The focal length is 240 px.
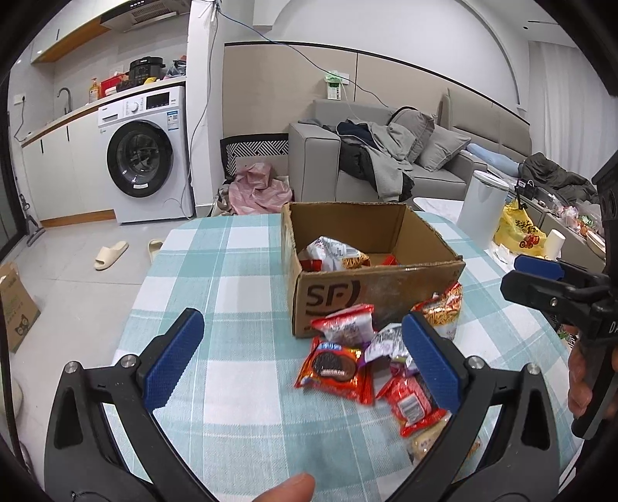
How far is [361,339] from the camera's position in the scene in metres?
0.288

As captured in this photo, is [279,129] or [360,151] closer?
[360,151]

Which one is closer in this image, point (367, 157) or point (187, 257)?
point (187, 257)

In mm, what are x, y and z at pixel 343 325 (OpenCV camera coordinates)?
(50, 101, 274)

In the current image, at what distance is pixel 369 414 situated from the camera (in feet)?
0.752

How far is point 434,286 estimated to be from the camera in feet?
0.980

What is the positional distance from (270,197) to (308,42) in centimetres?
141.0

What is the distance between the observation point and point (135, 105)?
3.561 feet

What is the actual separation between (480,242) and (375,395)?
84.3 centimetres

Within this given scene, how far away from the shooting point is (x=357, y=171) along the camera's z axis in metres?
1.547

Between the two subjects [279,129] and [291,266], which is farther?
[279,129]

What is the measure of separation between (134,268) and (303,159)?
129.3 centimetres

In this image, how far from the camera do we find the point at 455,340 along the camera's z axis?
0.316 meters

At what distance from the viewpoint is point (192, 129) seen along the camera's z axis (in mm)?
1388

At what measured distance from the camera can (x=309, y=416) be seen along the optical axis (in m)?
0.229

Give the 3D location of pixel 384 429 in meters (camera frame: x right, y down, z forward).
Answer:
(0.100, 0.227, 0.208)

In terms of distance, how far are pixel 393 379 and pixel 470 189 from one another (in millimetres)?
840
